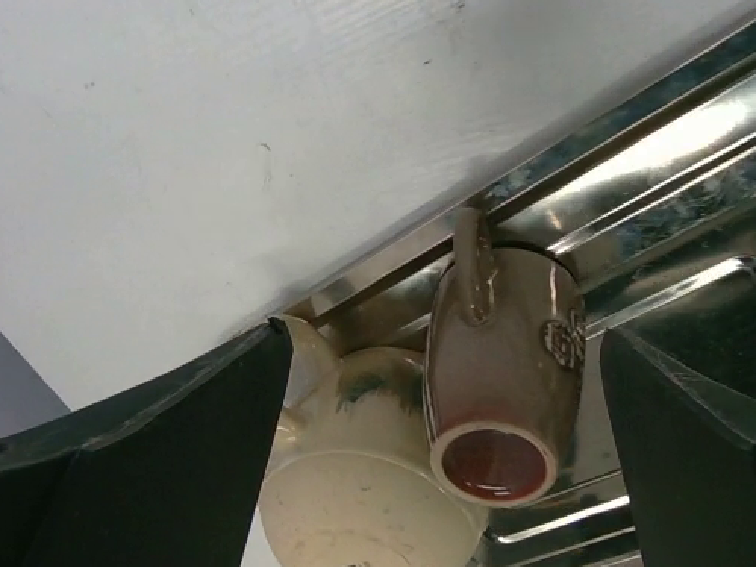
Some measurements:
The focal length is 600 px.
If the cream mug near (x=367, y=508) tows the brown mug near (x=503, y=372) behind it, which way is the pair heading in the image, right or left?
left
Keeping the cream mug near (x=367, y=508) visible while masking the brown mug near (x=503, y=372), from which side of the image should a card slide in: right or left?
right
